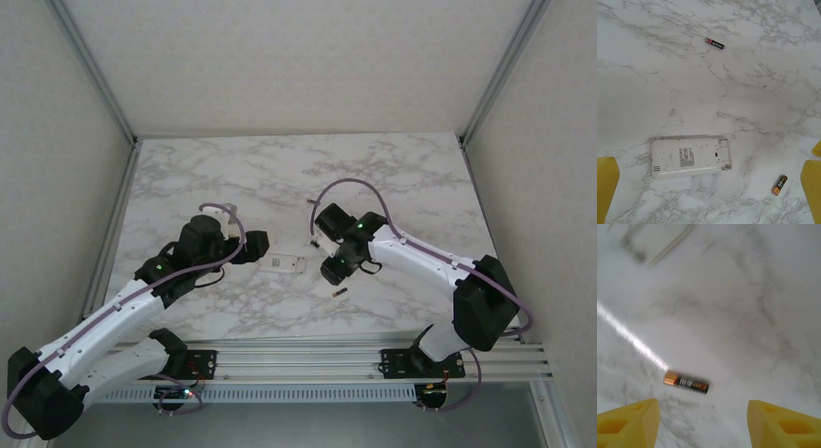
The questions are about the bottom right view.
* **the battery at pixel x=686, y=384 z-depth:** 17 cm.
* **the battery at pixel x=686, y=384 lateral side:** Left.
